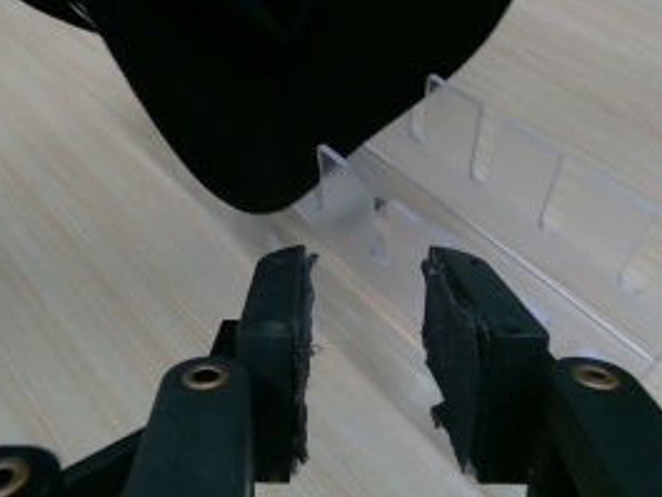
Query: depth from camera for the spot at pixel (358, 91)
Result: ~8.2 in
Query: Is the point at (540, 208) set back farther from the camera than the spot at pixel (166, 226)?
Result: no
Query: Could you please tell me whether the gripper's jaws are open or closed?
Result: Open
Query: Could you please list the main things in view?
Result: Gripper jaws, a black object, a clear slotted plastic piece, a wood-grain surface
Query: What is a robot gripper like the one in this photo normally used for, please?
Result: It is normally used for grasping, holding and moving objects.
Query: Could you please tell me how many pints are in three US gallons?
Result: 24 pints
